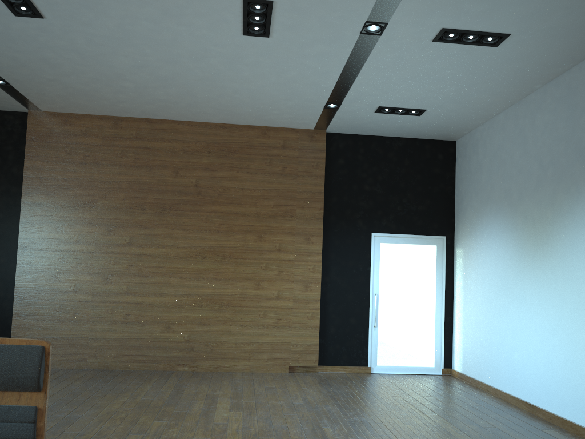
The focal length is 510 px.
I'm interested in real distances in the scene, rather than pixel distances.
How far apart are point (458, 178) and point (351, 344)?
10.2 feet

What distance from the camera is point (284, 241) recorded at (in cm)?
767

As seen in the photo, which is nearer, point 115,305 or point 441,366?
point 115,305

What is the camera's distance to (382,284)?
7.90m

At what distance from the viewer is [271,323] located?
298 inches

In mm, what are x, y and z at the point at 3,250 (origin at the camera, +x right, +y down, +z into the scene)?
(-4203, 112, 7351)

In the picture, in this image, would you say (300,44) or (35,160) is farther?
(35,160)

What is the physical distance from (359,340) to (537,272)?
9.60 feet

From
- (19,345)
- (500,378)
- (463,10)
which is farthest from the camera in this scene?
(500,378)

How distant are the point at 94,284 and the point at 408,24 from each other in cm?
546

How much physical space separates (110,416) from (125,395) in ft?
2.86

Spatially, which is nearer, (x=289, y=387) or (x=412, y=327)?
(x=289, y=387)

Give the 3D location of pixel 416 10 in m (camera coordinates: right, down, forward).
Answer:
(1.05, -1.97, 4.29)

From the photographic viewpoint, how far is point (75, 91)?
6.57m

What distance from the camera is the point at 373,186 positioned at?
7.97 m

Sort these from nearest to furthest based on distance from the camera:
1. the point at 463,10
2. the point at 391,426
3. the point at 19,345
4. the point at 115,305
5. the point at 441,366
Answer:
the point at 19,345
the point at 463,10
the point at 391,426
the point at 115,305
the point at 441,366

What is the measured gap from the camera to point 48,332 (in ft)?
23.8

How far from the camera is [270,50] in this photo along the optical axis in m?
5.16

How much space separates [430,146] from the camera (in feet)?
26.6

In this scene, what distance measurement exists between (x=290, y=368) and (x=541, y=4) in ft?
18.3

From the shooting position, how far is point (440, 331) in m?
7.92

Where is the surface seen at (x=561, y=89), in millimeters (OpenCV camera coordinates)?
(2898, -1653, 5456)

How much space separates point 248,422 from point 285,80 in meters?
3.79
